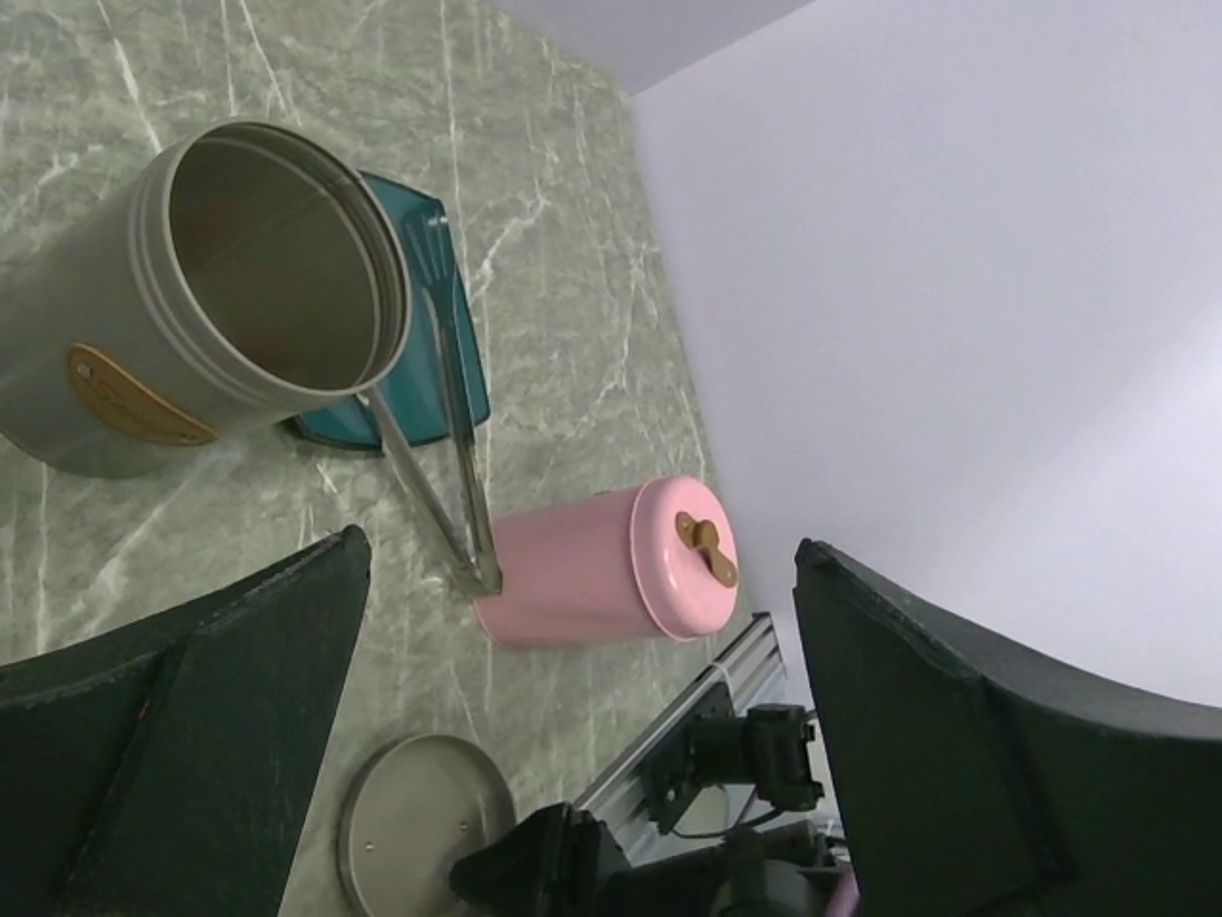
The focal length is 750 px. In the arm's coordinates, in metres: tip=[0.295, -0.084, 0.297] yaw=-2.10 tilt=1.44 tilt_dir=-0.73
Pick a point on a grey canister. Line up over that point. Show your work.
Grey canister: pixel (231, 295)
Going straight down, the gripper lands at: (4, 676)
Offset right in the image ≈ 0.023 m
Offset up in the image ≈ 0.185 m
Image right, in the arm's axes = (cos(yaw), sin(yaw)) = (cos(-2.10), sin(-2.10)) = (-0.505, -0.863)
Image up, in the arm's axes = (-sin(yaw), cos(yaw)) = (0.863, -0.505)
Move = offset right × image right + offset up × image up = 0.023 × (-0.505, -0.863) + 0.185 × (0.863, -0.505) = (0.148, -0.113) m
Target = tip + move = (0.295, -0.084) + (0.148, -0.113) = (0.443, -0.197) m
Length of the move = √(0.148² + (-0.113)²) = 0.186 m
Already lined up (within 0.02 m)? 0.186 ≥ 0.02, so no
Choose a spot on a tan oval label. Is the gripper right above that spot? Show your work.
Tan oval label: pixel (107, 390)
Going straight down, the gripper lands at: (4, 676)
Offset right in the image ≈ -0.027 m (as if seen from straight overhead; perspective puts the point's pixel right of the landing spot)
Offset up in the image ≈ 0.091 m
Image right, in the arm's axes = (cos(yaw), sin(yaw)) = (cos(-2.10), sin(-2.10)) = (-0.505, -0.863)
Image up, in the arm's axes = (-sin(yaw), cos(yaw)) = (0.863, -0.505)
Move = offset right × image right + offset up × image up = -0.027 × (-0.505, -0.863) + 0.091 × (0.863, -0.505) = (0.092, -0.023) m
Target = tip + move = (0.295, -0.084) + (0.092, -0.023) = (0.387, -0.107) m
Length of the move = √(0.092² + (-0.023)²) = 0.095 m
Lined up (within 0.02 m)? 0.095 ≥ 0.02, so no
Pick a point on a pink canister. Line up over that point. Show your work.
Pink canister: pixel (638, 562)
Going straight down, the gripper lands at: (4, 676)
Offset right in the image ≈ 0.257 m
Offset up in the image ≈ 0.096 m
Image right, in the arm's axes = (cos(yaw), sin(yaw)) = (cos(-2.10), sin(-2.10)) = (-0.505, -0.863)
Image up, in the arm's axes = (-sin(yaw), cos(yaw)) = (0.863, -0.505)
Move = offset right × image right + offset up × image up = 0.257 × (-0.505, -0.863) + 0.096 × (0.863, -0.505) = (-0.047, -0.270) m
Target = tip + move = (0.295, -0.084) + (-0.047, -0.270) = (0.248, -0.354) m
Length of the move = √((-0.047)² + (-0.270)²) = 0.274 m
Already lined up (within 0.02 m)? 0.274 ≥ 0.02, so no
